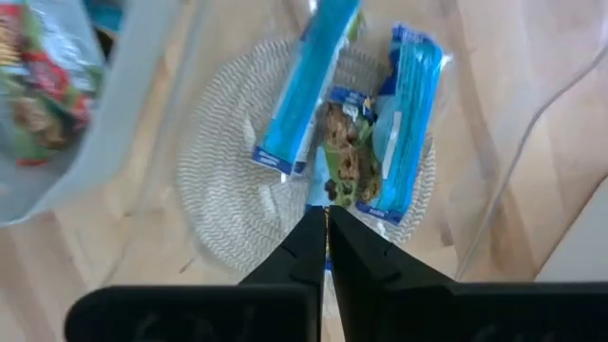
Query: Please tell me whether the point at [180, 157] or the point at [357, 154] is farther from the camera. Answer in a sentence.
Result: The point at [180, 157], it's more distant.
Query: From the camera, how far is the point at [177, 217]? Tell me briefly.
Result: Roughly 10.0 inches.
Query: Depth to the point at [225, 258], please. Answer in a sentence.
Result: The depth is 9.9 inches.
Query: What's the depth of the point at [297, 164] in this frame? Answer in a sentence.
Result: The camera is 8.6 inches from the point at [297, 164].
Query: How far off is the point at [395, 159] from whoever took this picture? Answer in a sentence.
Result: Its depth is about 8.1 inches.
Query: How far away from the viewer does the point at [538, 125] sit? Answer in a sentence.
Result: I'd estimate 9.2 inches.
